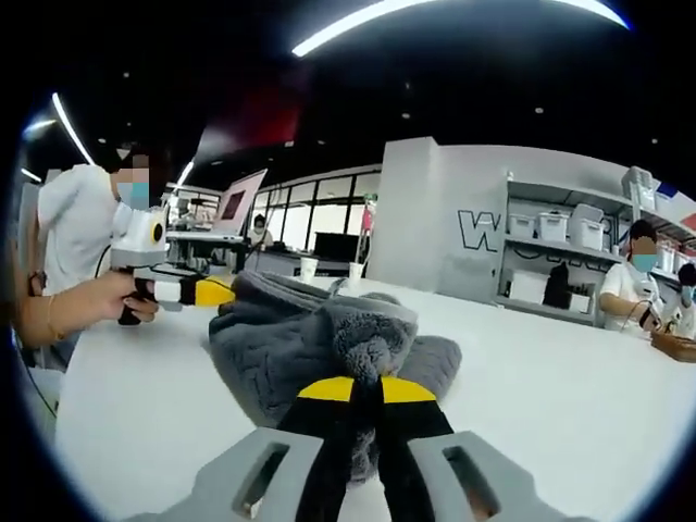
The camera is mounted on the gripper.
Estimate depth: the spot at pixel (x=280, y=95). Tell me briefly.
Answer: 59.0cm.
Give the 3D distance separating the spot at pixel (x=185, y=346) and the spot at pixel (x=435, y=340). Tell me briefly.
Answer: Looks like 30.3cm.
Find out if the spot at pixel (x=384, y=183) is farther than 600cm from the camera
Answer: No
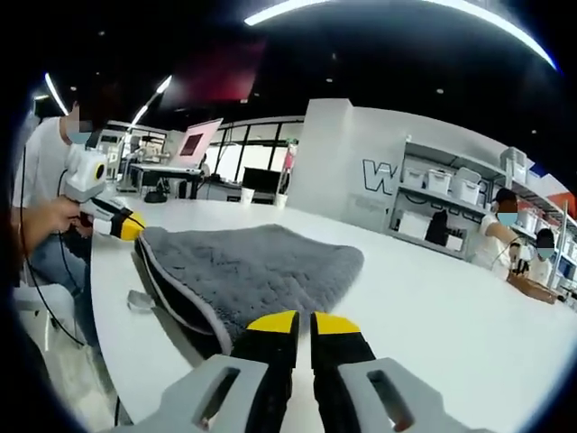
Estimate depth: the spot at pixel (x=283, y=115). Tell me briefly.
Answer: 375.5cm.
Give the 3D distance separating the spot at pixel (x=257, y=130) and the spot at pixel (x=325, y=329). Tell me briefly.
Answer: Looks like 485.1cm.
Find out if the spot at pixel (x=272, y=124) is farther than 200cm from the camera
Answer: Yes
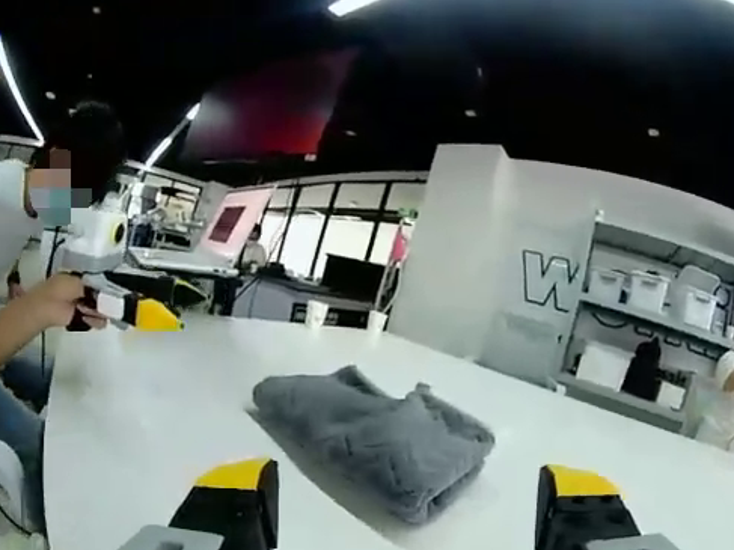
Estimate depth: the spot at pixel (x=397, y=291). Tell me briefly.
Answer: 298.5cm.
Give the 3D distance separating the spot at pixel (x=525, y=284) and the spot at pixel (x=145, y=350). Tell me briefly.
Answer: Looks like 273.8cm.
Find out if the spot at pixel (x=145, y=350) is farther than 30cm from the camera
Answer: Yes
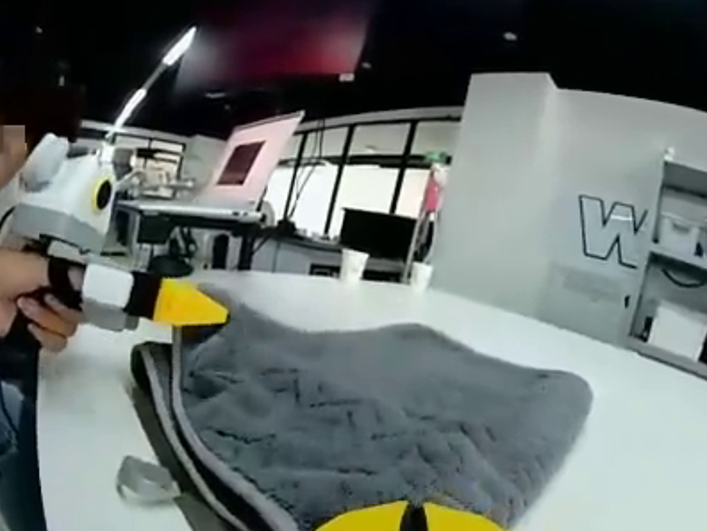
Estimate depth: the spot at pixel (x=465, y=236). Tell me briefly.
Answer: 282.5cm.
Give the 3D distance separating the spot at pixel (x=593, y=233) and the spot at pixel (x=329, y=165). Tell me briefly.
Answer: Looks like 353.0cm.
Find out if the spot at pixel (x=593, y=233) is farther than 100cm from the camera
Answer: Yes
